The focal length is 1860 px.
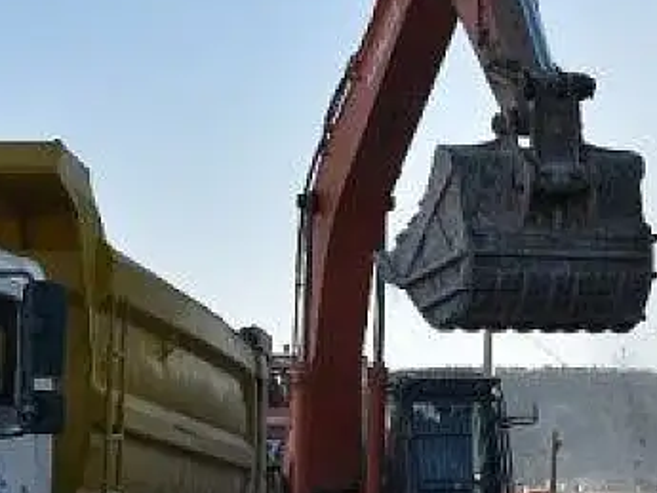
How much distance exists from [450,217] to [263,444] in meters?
3.71

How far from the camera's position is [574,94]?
1165cm

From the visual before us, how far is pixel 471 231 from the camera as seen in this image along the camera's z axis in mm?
11538

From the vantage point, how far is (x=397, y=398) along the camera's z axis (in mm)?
20727

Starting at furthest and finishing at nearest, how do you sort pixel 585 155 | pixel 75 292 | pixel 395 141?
1. pixel 395 141
2. pixel 585 155
3. pixel 75 292

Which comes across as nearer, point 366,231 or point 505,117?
point 505,117

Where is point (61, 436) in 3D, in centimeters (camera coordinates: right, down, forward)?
(-132, 94, 910)

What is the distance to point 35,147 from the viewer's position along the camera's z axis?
913 cm

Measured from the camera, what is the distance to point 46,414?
27.5 feet

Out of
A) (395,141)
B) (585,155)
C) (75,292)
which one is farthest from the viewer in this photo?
(395,141)

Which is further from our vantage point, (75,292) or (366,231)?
(366,231)

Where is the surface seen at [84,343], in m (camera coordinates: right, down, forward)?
(-1.23, 0.49, 9.30)

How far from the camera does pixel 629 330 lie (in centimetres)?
1186

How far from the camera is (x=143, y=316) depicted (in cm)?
1044

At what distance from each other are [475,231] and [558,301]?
26.5 inches

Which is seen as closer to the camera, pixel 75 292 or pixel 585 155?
pixel 75 292

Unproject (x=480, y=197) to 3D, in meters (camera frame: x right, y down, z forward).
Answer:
(0.95, -0.31, 11.76)

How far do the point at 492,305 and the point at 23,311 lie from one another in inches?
158

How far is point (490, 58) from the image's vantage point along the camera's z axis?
12.9 metres

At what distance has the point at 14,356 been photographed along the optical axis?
8284 millimetres

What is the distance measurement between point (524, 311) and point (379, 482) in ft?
20.9

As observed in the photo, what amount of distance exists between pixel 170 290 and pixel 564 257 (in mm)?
2401

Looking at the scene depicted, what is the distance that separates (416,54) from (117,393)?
6338 mm
